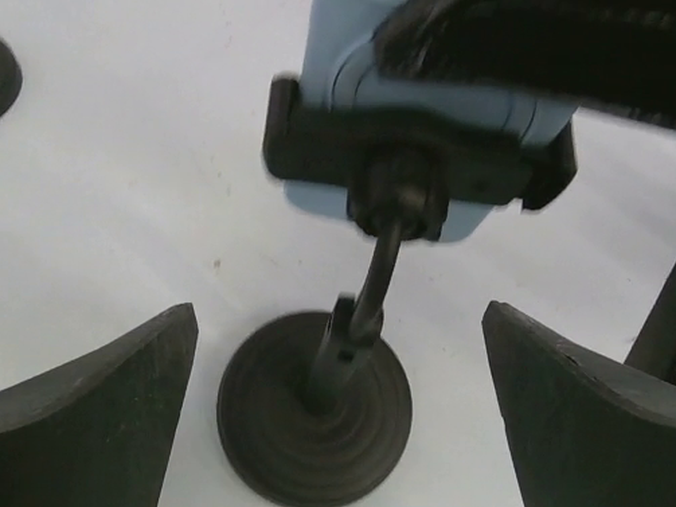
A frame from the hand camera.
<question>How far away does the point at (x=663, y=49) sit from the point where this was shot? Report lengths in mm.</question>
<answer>101 mm</answer>
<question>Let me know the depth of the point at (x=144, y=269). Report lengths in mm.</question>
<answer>337 mm</answer>
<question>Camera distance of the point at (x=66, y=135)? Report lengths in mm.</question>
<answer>376 mm</answer>
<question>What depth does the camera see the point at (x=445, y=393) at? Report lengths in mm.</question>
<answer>328 mm</answer>
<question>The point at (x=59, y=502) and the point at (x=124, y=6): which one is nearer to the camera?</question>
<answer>the point at (x=59, y=502)</answer>
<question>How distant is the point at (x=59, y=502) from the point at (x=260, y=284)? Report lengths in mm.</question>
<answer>262 mm</answer>
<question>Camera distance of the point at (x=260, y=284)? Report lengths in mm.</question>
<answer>344 mm</answer>
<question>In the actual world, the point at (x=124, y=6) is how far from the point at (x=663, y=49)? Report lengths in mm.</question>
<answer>458 mm</answer>
